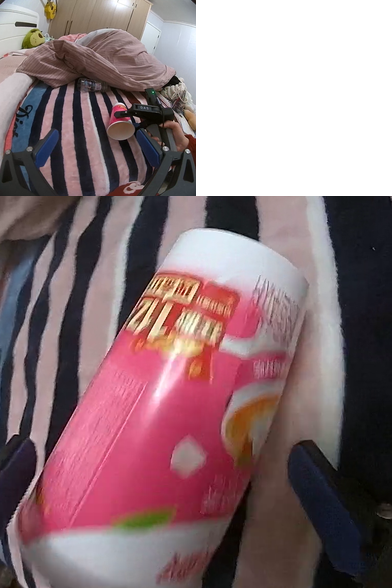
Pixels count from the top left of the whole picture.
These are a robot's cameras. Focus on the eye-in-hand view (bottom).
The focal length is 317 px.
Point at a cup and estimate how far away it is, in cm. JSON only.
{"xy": [159, 412], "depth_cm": 8.4}
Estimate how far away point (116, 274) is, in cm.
22.3
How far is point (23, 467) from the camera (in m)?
0.094
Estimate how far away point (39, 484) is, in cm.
9.4
